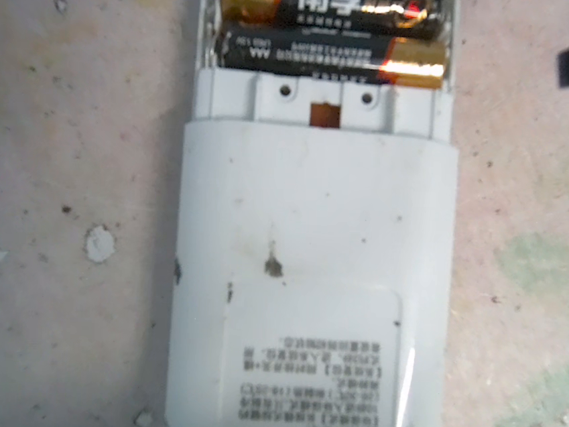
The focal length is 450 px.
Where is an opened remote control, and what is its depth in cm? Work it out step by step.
Location: (309, 244)
Edges: (174, 287), (448, 304)
Apparent size = sqrt((448 - 174)**2 + (304 - 287)**2) = 275 px
True size ~ 5.2 cm
Depth = focal length * true size / apparent size = 450 * 5.2 / 275 = 8.5 cm
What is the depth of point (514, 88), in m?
0.106
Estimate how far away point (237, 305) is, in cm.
8.2
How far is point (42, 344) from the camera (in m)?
0.096
